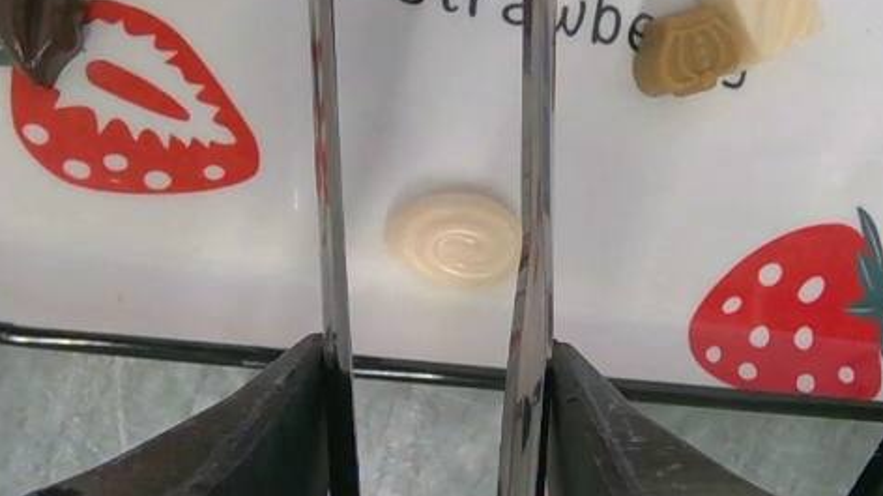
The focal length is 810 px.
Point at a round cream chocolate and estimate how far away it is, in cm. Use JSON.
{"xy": [451, 238], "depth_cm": 22.0}
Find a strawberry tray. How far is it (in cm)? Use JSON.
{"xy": [810, 214], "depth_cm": 25.4}
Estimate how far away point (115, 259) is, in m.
0.20
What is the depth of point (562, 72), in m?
0.23
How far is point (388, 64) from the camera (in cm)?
21.4
